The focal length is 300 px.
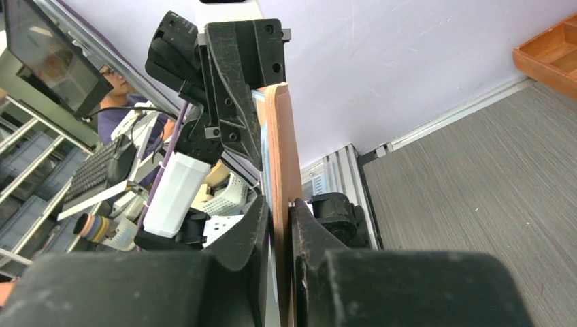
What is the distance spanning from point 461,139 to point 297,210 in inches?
23.05

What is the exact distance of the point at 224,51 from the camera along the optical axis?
22.0 centimetres

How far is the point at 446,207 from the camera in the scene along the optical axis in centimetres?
51.6

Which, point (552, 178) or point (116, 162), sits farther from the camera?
point (116, 162)

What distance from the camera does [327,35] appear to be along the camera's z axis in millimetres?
605

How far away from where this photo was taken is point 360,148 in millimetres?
800

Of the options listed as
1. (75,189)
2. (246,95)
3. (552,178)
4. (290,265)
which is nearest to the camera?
(290,265)

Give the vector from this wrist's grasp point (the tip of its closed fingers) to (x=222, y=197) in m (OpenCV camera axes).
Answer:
(-0.176, 0.069, 0.701)

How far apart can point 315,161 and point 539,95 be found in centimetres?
49.9

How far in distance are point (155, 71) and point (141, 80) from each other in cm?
38.2

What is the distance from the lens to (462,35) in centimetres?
59.8

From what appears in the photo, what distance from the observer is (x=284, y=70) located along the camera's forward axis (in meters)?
0.232

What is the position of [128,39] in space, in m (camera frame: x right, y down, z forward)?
(-0.326, -0.265, 0.607)

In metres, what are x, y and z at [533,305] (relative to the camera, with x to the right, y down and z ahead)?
(0.313, 0.174, 0.367)

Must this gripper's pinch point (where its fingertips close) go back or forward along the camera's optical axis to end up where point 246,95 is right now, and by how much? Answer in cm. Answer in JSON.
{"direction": "forward", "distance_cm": 6.8}

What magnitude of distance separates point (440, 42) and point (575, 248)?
0.435 meters

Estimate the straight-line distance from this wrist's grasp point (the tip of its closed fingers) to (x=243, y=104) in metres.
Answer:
0.097

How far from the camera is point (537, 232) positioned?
412mm

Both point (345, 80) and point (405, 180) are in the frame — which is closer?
point (405, 180)

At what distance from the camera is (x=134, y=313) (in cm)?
3.0

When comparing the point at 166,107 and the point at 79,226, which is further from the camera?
the point at 79,226

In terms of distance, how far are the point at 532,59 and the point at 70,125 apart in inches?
173.52

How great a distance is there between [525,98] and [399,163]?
25.8 centimetres

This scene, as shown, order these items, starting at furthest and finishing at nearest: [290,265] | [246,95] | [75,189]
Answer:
[75,189] → [246,95] → [290,265]

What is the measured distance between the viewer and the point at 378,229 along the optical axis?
22.66 inches

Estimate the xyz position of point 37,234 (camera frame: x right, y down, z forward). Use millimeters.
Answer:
(-2591, 698, 3042)

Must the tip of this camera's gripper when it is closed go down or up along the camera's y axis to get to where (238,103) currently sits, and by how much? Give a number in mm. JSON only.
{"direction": "up", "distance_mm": 65}
